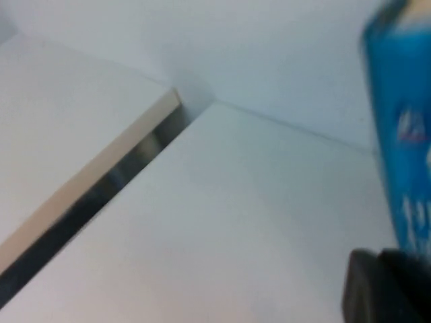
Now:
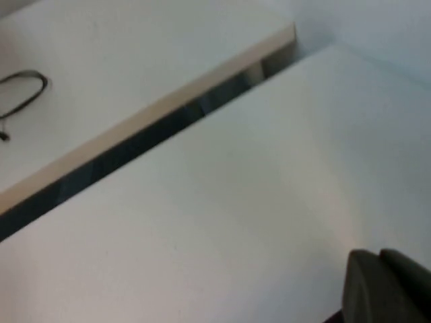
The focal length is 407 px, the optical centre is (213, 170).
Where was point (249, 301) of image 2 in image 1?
out of view
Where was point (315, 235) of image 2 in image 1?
out of view
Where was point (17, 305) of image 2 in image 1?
out of view
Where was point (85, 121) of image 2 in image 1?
out of view
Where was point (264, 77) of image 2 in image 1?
[161, 146]
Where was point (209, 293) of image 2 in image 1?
out of view
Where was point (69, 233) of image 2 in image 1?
out of view
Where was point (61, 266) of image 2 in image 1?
out of view
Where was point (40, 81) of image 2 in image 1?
out of view
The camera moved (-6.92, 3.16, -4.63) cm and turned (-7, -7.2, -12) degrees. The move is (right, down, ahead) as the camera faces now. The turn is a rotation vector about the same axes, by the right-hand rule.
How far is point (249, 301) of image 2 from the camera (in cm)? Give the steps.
In image 1: out of view, so can't triangulate
Depth by eye ~ 36.8 cm
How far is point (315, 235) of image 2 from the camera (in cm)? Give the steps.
In image 1: out of view, so can't triangulate
Depth by eye ~ 38.9 cm
